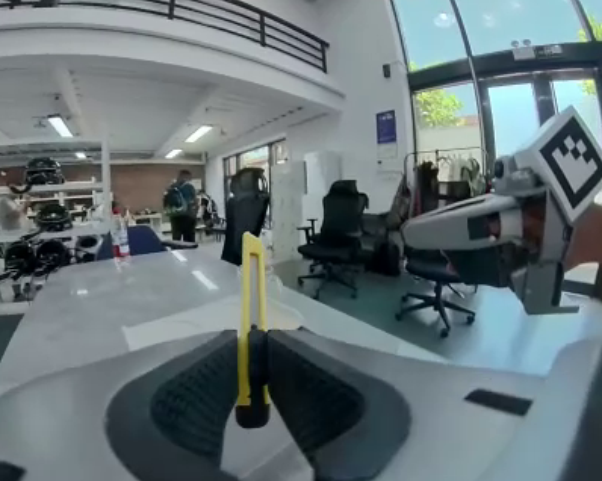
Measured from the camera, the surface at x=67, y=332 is 1 foot away.
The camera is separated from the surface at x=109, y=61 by 4 feet.
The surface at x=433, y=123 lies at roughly 9 feet from the camera.
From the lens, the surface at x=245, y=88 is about 8 feet away.
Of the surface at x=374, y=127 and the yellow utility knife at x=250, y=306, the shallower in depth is the yellow utility knife at x=250, y=306.
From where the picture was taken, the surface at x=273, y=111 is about 13 feet away.
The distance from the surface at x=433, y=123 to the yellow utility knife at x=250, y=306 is 12 feet.
